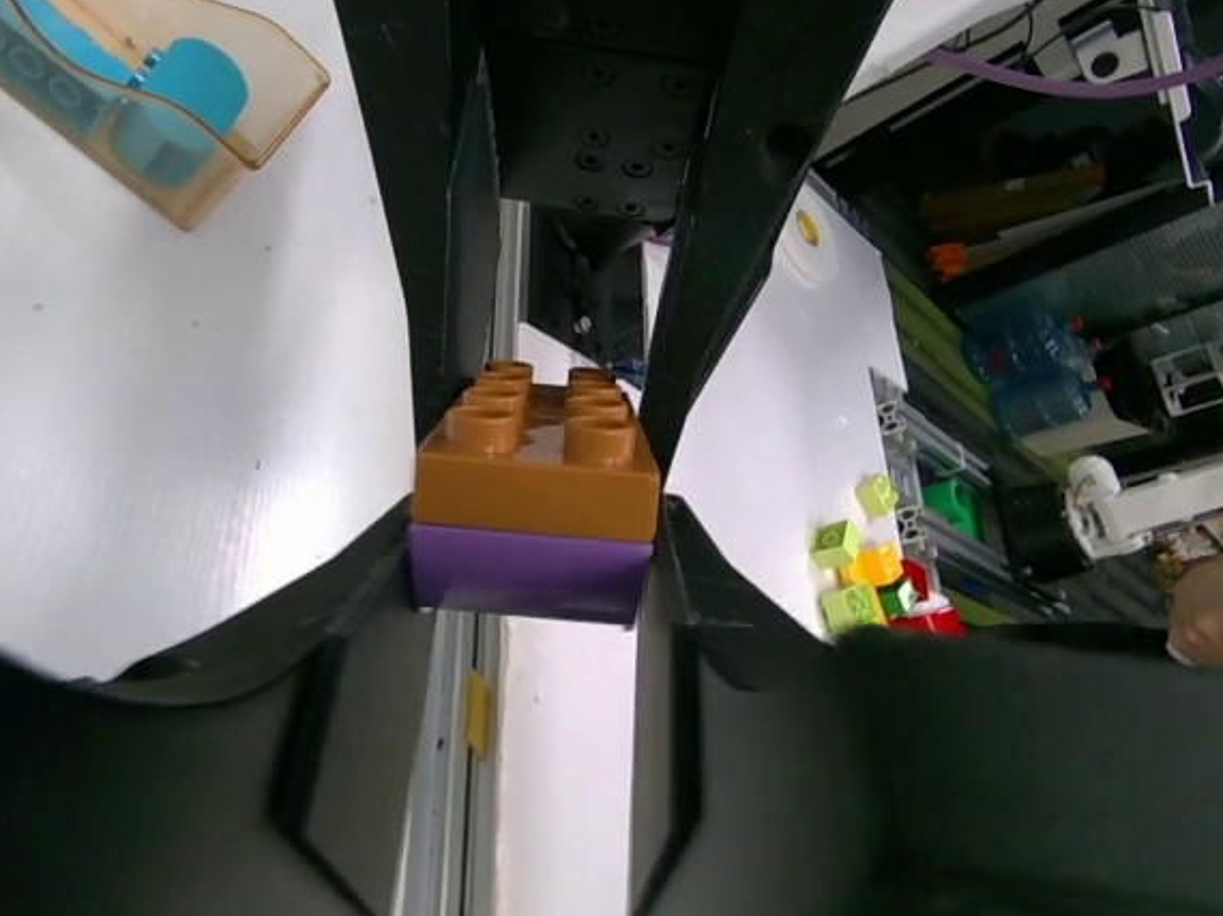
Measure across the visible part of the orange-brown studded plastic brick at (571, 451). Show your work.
Physical span ≈ 3.3 cm
Opposite edges: (427, 439), (653, 459)
Span in pixels = √((653 − 427)² + (459 − 439)²) = 227 px
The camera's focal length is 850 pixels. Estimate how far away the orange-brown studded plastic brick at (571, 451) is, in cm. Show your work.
Depth = focal length × physical span / span in pixels = 850 × 3.3 / 227 = 12.4 cm
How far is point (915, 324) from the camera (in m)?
3.810
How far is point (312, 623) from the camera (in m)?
0.086
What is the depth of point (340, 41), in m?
0.499
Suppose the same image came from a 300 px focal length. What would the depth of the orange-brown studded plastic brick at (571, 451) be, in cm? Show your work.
Depth = focal length × physical span / span in pixels = 300 × 3.3 / 227 = 4.4 cm
